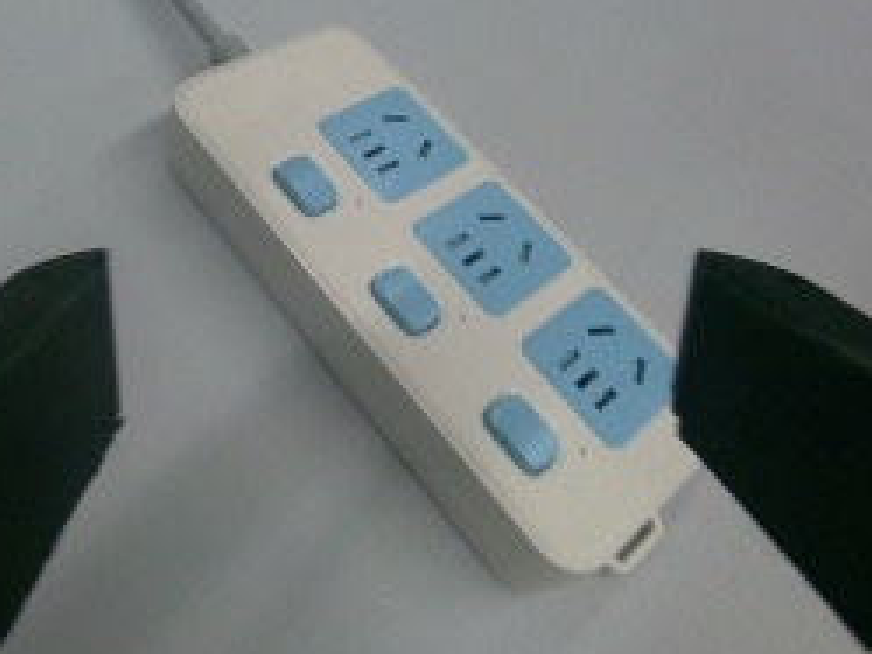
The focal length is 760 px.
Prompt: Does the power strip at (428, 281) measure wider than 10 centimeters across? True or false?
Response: False.

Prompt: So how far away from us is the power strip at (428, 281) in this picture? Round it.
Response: Approximately 20 centimeters.

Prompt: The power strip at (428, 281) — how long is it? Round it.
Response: Approximately 18 centimeters.

